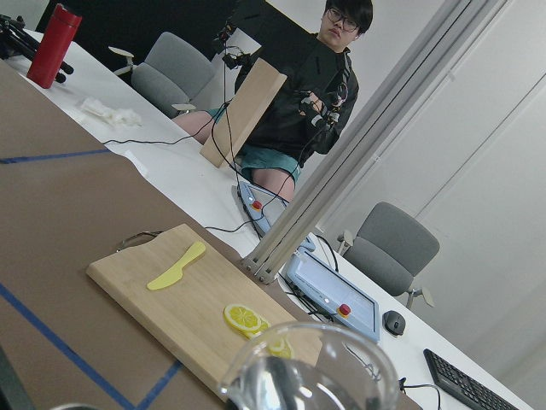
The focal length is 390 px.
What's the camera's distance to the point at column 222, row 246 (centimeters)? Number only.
76.8
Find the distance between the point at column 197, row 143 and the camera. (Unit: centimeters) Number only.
150.2
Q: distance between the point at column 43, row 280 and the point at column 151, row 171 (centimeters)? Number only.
65.1
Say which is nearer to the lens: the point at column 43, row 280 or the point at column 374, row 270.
point at column 43, row 280
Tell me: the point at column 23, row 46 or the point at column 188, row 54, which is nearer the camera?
point at column 23, row 46
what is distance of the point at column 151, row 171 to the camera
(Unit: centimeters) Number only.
109.2
